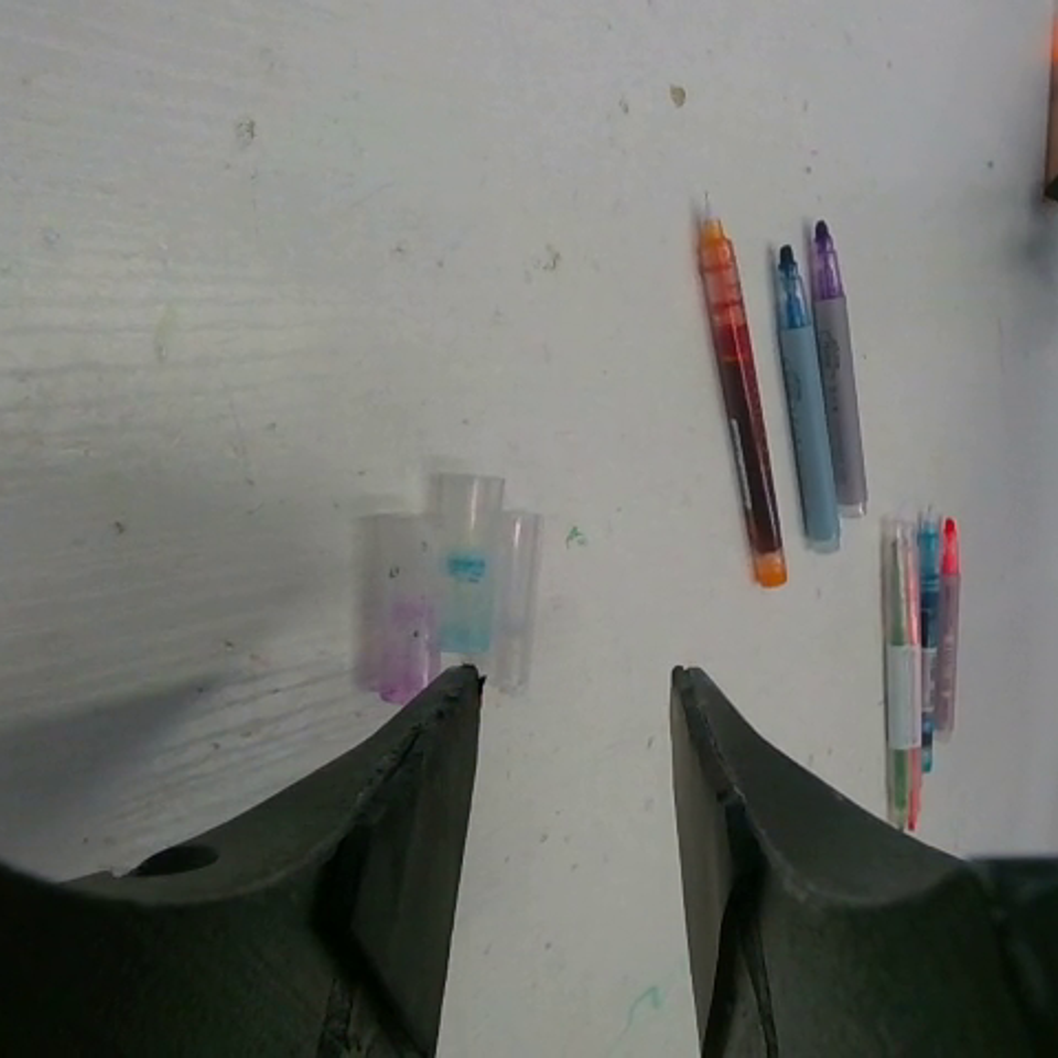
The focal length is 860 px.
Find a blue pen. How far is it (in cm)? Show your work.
Location: (796, 336)
Edge pixels: (784, 248), (826, 551)
Size in the image = sqrt((826 - 784)**2 + (551 - 248)**2) = 306 px
Real size ~ 10.4 cm
Distance = focal length * real size / size in the image = 860 * 10.4 / 306 = 29.2 cm
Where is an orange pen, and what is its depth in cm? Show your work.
Location: (717, 254)
Edge pixels: (707, 206), (775, 586)
Size in the image = sqrt((775 - 707)**2 + (586 - 206)**2) = 386 px
Real size ~ 11.9 cm
Distance = focal length * real size / size in the image = 860 * 11.9 / 386 = 26.5 cm
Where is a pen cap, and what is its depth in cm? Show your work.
Location: (400, 638)
Edge pixels: (358, 609), (437, 609)
Size in the image = 437 - 358 = 79 px
Real size ~ 1.7 cm
Distance = focal length * real size / size in the image = 860 * 1.7 / 79 = 18.5 cm
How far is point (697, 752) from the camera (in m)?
0.104
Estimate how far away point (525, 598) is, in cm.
20.6
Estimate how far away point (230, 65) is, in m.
0.145
